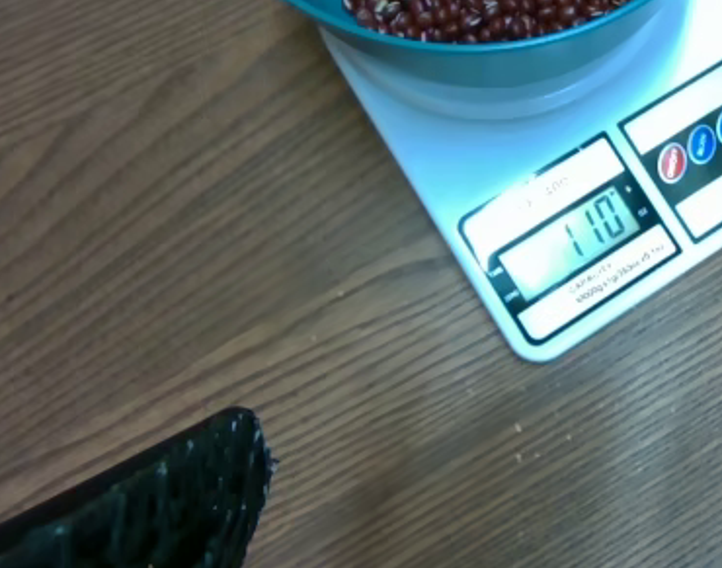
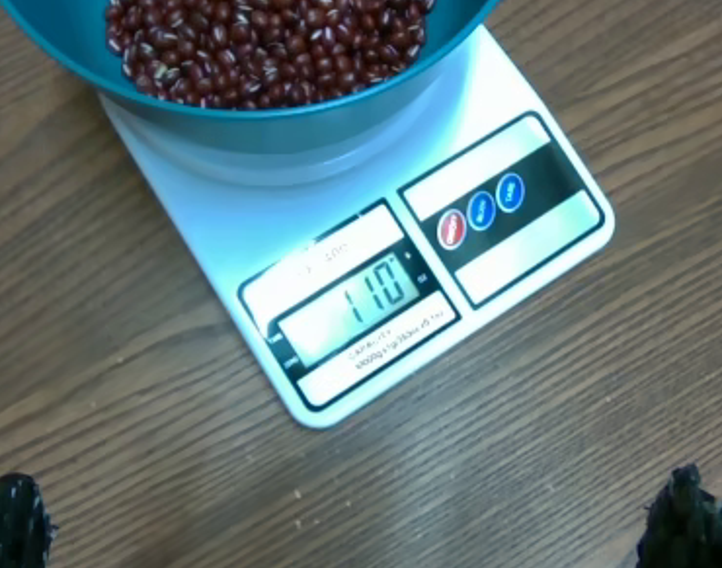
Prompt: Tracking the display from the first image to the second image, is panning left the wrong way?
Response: no

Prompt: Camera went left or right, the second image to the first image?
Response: left

